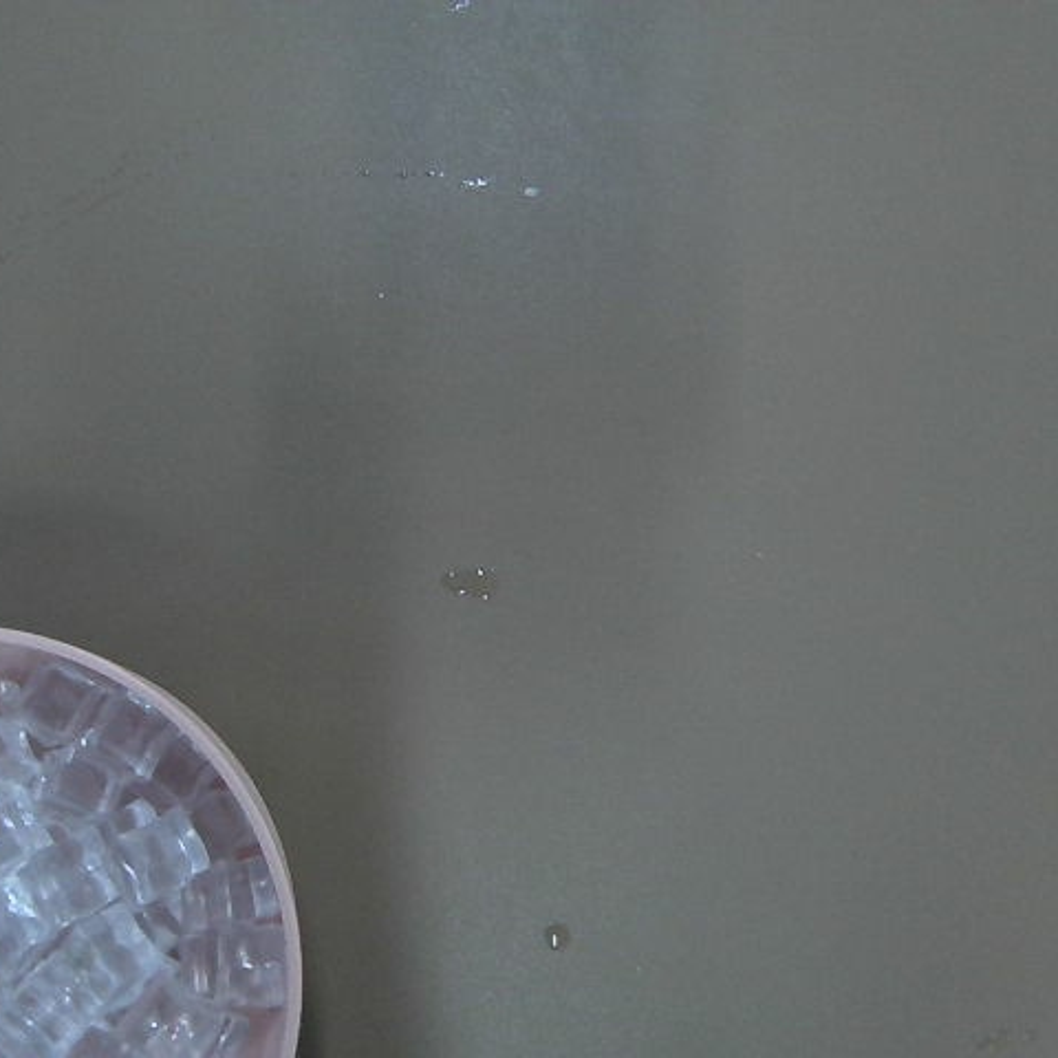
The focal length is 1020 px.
[request] In which horizontal direction must the ice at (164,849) be translated to be centred in the frame?
[reply] Right.
[request] Is the ice slimmer than 59mm? Reply YES or NO.
[reply] YES.
